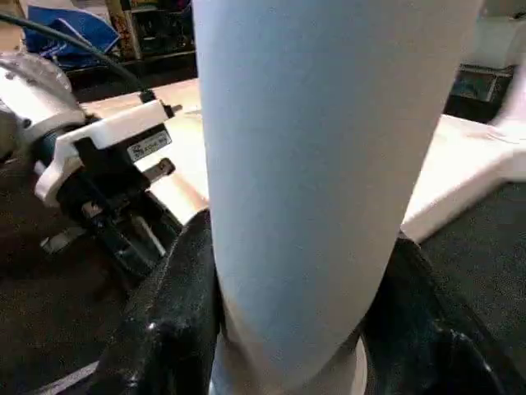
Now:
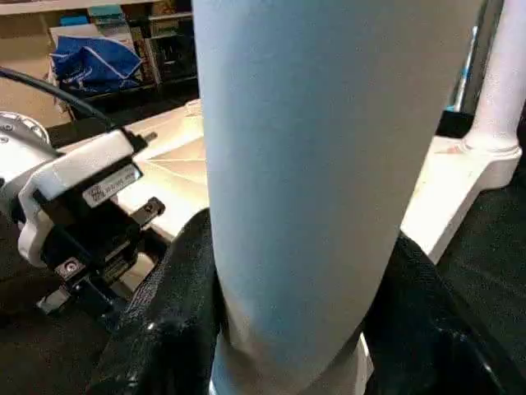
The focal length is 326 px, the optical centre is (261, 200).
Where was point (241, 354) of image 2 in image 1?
on the gripper
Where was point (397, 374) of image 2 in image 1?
on the gripper
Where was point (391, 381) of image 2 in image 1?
on the gripper
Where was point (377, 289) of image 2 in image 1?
on the gripper
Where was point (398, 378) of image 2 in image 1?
on the gripper
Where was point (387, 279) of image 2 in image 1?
on the gripper
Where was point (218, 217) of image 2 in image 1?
on the gripper
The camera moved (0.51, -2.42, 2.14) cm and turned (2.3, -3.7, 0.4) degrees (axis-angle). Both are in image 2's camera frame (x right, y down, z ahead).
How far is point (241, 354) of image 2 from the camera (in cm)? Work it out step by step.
Same point in image 1: it moves with the camera, so can't triangulate
Estimated depth ≈ 7.6 cm
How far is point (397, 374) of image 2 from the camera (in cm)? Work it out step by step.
Same point in image 1: it moves with the camera, so can't triangulate
Estimated depth ≈ 6.6 cm
